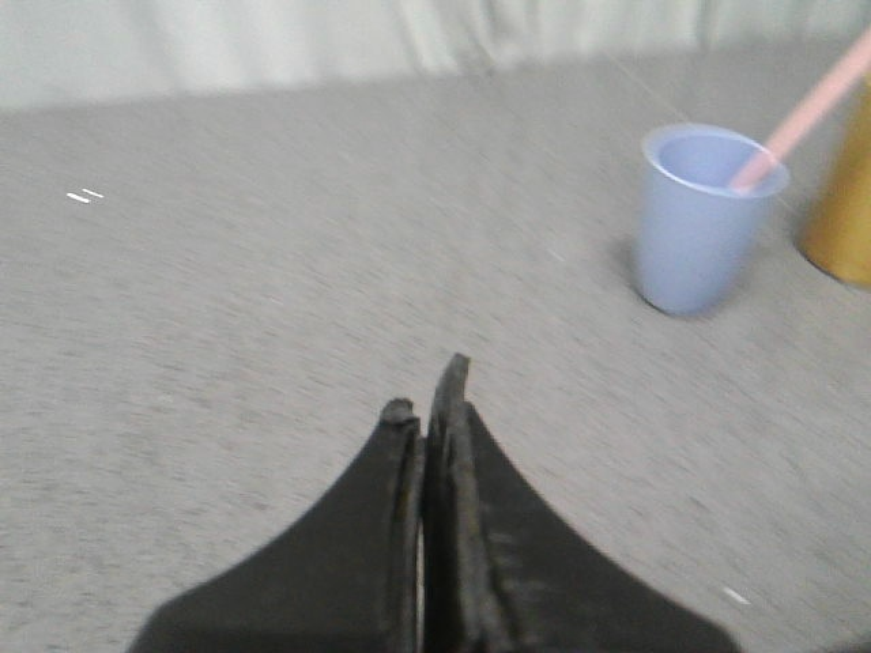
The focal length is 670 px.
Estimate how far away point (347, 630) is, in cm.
5.5
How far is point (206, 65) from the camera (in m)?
0.699
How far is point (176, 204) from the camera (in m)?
0.557
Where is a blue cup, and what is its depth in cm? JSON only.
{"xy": [700, 225], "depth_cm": 40.0}
